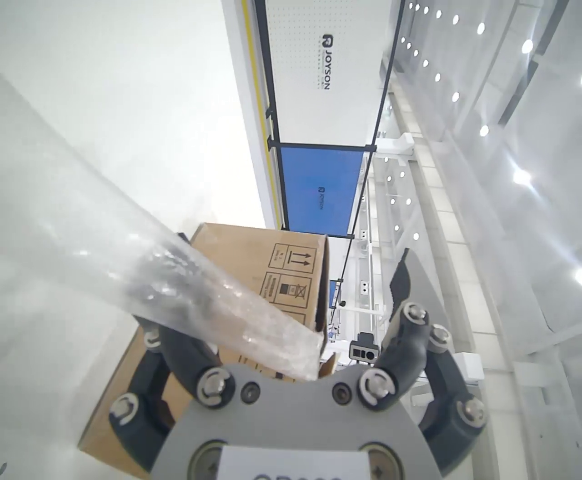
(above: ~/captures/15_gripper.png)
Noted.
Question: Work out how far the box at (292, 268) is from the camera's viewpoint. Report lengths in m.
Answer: approx. 0.23 meters

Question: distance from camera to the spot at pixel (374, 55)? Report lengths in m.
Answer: approx. 1.71 meters

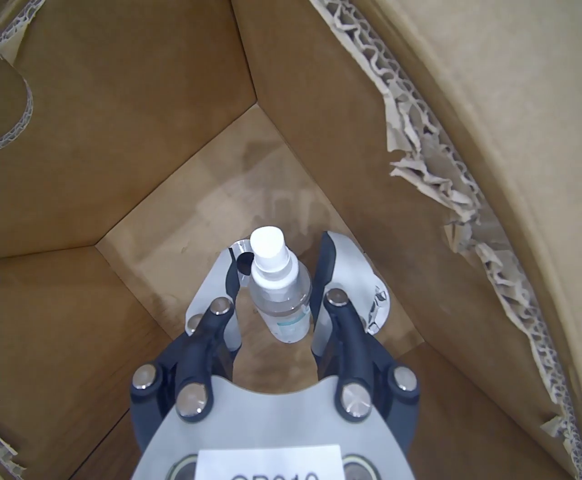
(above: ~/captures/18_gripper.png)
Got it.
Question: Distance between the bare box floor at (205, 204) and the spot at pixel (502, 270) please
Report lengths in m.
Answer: approx. 0.21 meters

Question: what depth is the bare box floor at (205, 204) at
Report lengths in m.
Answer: approx. 0.21 meters

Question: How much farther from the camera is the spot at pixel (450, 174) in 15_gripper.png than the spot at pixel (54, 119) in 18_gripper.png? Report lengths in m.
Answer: 5.43 meters

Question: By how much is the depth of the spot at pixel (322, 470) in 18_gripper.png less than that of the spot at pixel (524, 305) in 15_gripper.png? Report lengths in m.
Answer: 3.70 meters

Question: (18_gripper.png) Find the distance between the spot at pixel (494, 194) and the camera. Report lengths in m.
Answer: approx. 0.05 meters

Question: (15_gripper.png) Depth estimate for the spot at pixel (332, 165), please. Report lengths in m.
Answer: approx. 2.56 meters

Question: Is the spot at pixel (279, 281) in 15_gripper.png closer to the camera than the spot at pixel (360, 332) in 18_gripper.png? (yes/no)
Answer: no

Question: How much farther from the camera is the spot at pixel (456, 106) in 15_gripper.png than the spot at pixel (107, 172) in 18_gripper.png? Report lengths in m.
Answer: 5.15 meters

